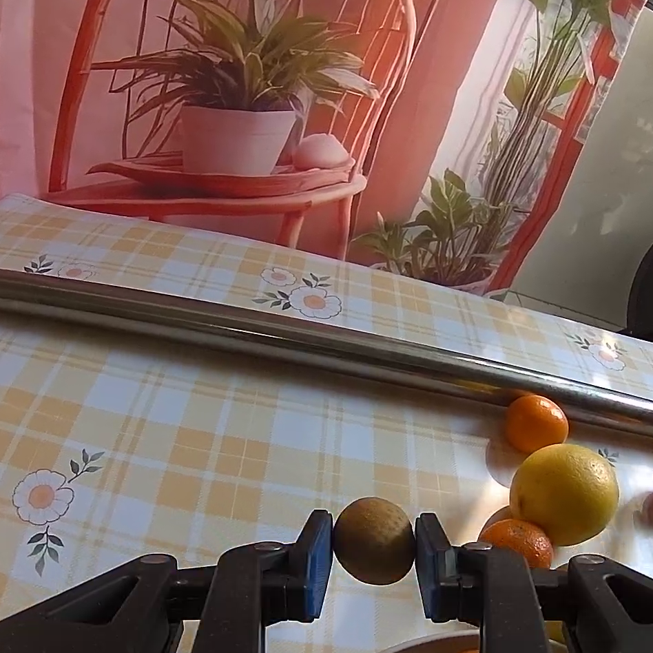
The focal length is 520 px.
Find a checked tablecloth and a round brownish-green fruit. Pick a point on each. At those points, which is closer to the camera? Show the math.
Checked tablecloth: pixel (105, 417), depth ≈ 24.8 cm
Round brownish-green fruit: pixel (375, 540), depth ≈ 13.5 cm
Depths: 13.5 < 24.8
Answer: round brownish-green fruit
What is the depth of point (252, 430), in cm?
27.2
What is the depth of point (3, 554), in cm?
17.8
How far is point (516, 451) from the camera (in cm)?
31.6
